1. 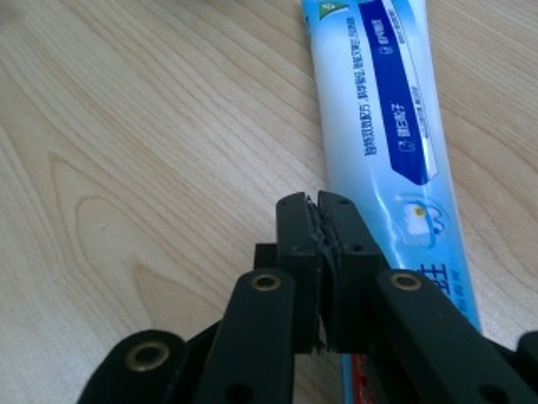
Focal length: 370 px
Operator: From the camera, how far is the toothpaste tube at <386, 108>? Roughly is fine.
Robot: about 121 millimetres
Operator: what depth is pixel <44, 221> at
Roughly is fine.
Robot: about 157 millimetres
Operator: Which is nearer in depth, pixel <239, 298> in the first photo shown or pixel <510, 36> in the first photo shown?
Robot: pixel <239, 298> in the first photo shown
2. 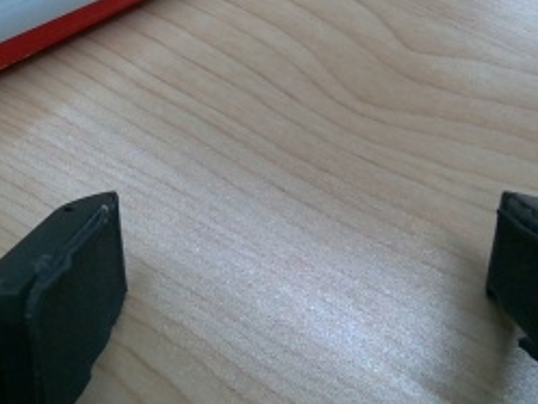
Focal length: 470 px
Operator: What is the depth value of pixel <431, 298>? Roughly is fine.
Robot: about 103 millimetres
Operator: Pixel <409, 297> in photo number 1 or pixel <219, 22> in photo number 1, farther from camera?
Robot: pixel <219, 22> in photo number 1
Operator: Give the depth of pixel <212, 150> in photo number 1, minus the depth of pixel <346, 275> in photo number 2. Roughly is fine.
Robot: 53 millimetres
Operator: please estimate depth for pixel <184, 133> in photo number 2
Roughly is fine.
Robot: about 123 millimetres
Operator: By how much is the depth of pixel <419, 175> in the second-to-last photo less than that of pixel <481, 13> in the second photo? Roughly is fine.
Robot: 38 millimetres
